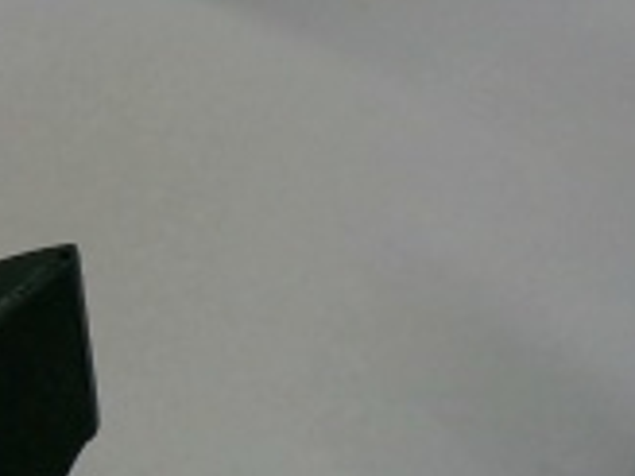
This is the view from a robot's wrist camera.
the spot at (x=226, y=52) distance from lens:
25.5 cm.
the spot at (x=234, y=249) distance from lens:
20.7 cm.
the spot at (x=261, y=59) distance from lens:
24.7 cm.
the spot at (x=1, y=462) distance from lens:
8.0 cm.
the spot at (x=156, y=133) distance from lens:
24.2 cm.
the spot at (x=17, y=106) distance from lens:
27.1 cm.
